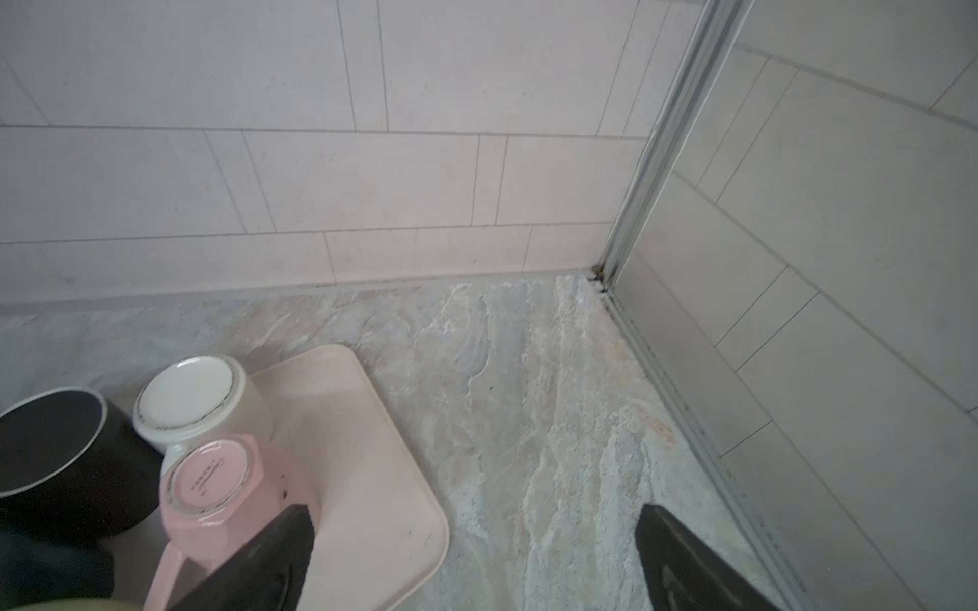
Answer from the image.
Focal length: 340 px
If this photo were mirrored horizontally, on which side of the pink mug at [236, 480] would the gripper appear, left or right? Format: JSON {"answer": "left"}
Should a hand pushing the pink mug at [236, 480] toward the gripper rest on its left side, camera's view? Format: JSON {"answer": "yes"}
